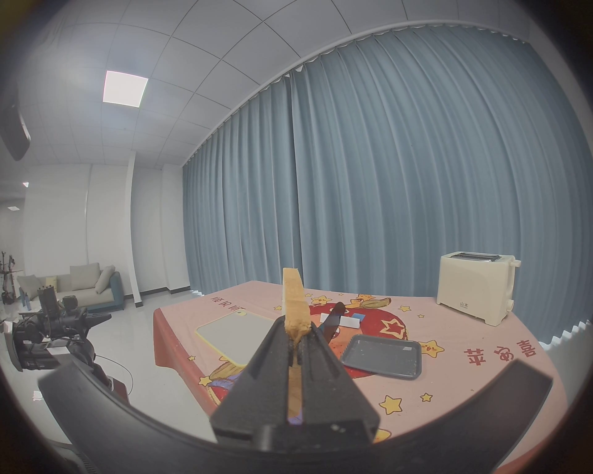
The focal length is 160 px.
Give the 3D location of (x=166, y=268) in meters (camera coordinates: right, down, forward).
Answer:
(-2.808, 0.677, 2.829)

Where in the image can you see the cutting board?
(238, 336)

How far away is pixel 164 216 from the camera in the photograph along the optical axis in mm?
2845

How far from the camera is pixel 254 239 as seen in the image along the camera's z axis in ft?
5.57

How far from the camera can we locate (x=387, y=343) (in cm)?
28.3

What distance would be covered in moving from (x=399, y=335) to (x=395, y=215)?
0.82m

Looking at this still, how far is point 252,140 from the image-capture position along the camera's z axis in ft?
5.42

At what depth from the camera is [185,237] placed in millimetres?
3027

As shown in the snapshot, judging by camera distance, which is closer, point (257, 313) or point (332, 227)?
point (257, 313)

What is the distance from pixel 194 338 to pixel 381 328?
0.51 metres

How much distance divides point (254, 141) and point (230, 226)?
1.06 metres

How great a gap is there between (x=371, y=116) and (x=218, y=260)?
2.44 m

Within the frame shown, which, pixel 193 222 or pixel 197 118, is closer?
pixel 197 118

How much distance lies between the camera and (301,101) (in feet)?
4.11

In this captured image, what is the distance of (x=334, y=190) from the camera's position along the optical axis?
1186mm

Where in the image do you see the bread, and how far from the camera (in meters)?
[294,302], 0.088 meters

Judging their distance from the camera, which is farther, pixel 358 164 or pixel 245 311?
pixel 358 164

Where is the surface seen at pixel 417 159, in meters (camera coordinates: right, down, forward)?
(0.777, -0.501, 0.825)

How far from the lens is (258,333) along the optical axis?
39.0 centimetres
